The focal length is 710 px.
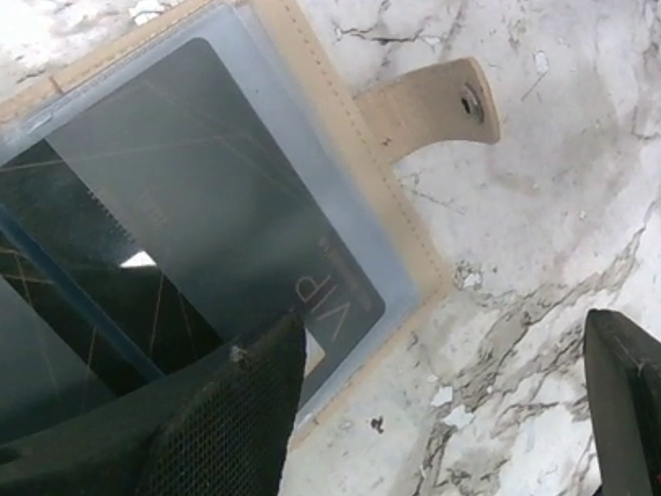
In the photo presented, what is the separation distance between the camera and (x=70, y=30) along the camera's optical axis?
16.0cm

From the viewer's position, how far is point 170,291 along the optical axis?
164 mm

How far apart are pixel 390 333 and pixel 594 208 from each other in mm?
106

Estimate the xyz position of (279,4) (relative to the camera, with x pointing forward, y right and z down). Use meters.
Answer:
(0.176, -0.012, -0.059)

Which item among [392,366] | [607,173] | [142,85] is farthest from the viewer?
[607,173]

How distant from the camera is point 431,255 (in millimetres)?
210

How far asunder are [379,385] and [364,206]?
54 mm

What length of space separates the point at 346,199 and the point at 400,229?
0.021 m

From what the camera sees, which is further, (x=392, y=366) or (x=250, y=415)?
(x=392, y=366)

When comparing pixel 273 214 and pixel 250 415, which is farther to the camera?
pixel 273 214

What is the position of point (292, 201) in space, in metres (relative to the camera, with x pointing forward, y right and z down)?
(0.180, -0.008, -0.012)

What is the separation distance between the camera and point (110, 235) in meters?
0.157

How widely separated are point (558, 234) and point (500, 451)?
79mm

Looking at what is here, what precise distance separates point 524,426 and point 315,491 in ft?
0.275

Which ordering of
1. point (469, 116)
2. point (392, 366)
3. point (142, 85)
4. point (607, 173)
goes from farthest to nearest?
point (607, 173) > point (392, 366) > point (469, 116) > point (142, 85)

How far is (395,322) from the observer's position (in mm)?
202

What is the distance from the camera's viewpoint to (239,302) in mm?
173

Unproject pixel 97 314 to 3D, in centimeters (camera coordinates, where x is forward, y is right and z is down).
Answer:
(15.6, -4.6, 1.3)

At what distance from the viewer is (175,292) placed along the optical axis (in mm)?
165

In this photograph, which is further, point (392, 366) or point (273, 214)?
point (392, 366)

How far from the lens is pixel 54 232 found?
0.151m

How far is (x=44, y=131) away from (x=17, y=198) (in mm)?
14

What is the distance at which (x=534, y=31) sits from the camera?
9.14 inches
